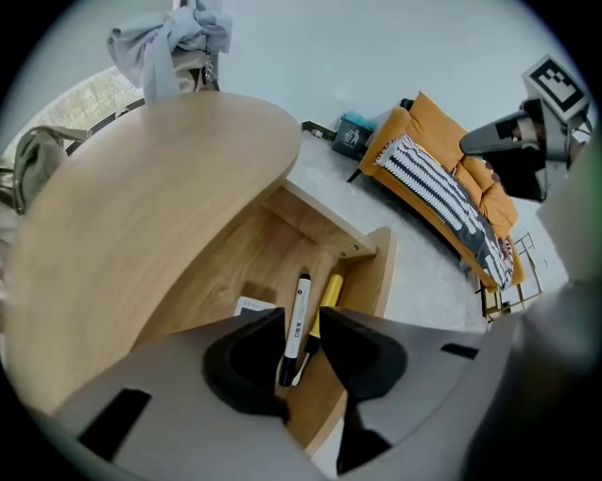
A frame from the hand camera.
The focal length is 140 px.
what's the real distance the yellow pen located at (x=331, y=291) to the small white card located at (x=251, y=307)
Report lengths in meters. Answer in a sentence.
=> Between the yellow pen located at (x=331, y=291) and the small white card located at (x=251, y=307), the distance is 0.109 metres.
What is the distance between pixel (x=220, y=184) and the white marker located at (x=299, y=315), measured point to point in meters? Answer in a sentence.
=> The distance from pixel (x=220, y=184) to the white marker located at (x=299, y=315) is 0.165 metres.
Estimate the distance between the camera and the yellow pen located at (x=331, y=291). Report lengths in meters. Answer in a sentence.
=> Measured from the camera, the yellow pen located at (x=331, y=291) is 0.195 metres away.
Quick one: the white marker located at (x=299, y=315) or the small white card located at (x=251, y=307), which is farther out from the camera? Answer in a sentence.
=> Between the white marker located at (x=299, y=315) and the small white card located at (x=251, y=307), the one that lies farther from the camera is the white marker.
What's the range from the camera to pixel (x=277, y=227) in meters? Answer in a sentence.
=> The photo places pixel (x=277, y=227) at a depth of 0.210 metres.
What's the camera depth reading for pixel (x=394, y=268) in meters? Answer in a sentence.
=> Pixel (x=394, y=268) appears at a camera distance of 0.667 metres.
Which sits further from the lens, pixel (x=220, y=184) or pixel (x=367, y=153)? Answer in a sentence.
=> Between pixel (x=367, y=153) and pixel (x=220, y=184), the more distant from the lens is pixel (x=367, y=153).
